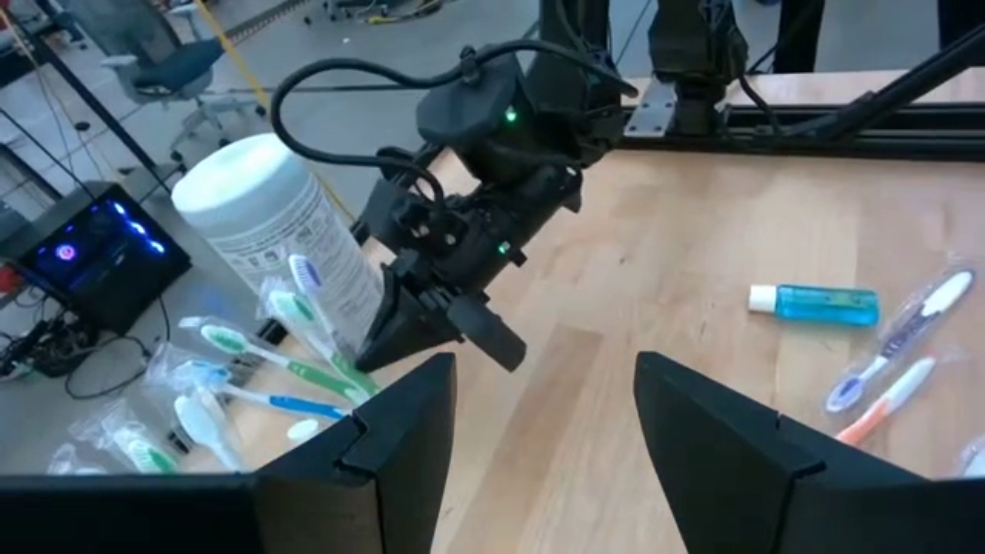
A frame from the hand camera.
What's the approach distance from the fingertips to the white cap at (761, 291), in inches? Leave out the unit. 11.8
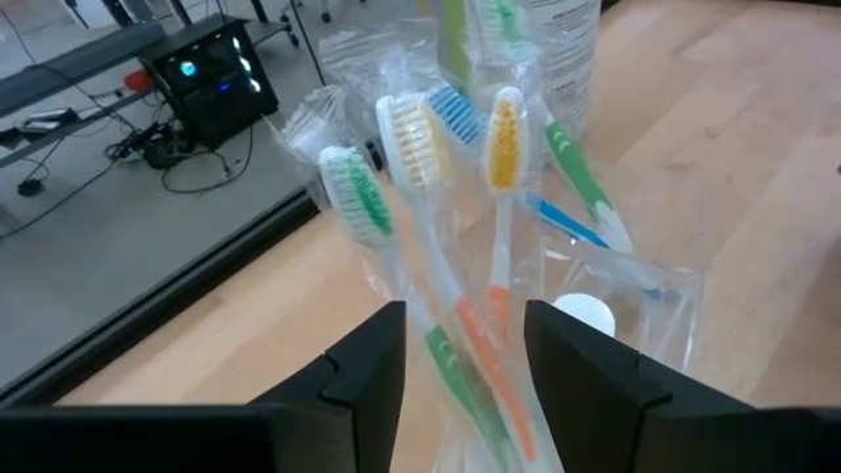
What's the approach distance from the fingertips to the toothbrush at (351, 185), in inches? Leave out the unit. 0.6
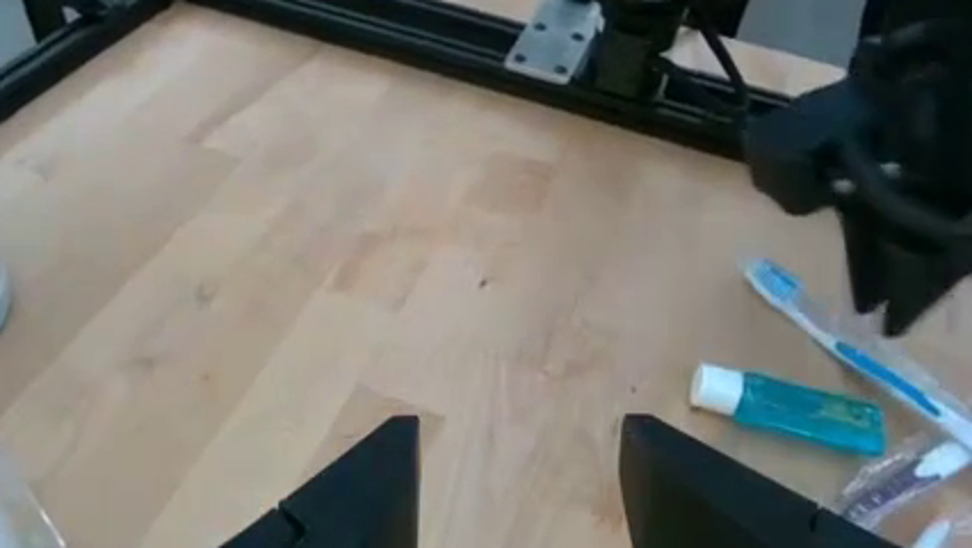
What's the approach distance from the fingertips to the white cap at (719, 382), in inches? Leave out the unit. 9.5
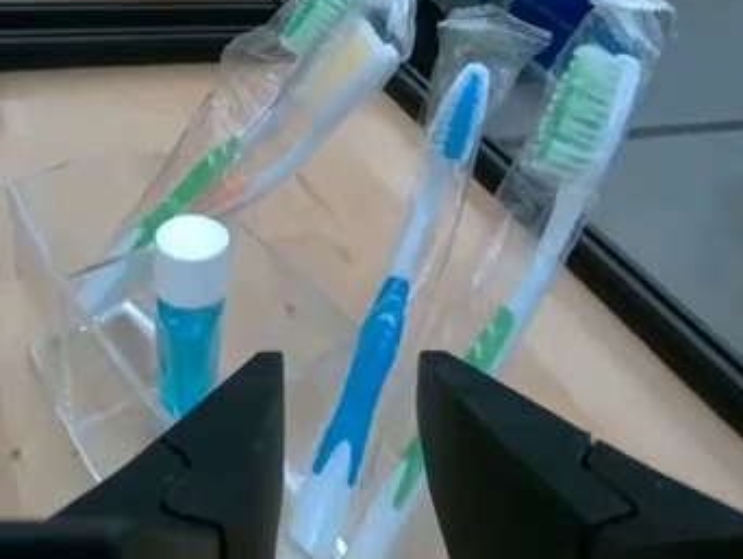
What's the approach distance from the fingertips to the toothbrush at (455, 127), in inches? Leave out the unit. 3.9
